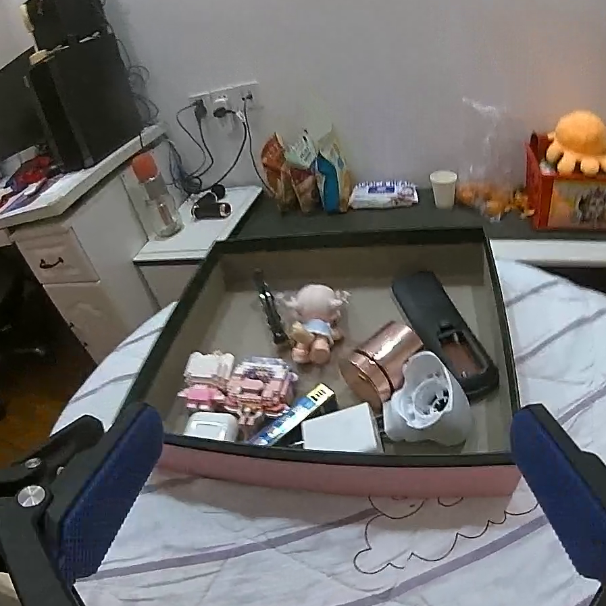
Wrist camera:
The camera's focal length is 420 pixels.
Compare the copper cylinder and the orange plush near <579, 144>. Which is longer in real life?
the orange plush
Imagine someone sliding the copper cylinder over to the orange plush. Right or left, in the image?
right
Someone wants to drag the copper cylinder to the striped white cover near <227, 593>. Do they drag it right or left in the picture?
left
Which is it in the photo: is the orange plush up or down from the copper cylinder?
up
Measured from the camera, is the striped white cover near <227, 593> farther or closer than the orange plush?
closer
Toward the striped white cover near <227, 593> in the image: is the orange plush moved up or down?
down
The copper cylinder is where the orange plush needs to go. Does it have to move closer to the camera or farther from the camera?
closer
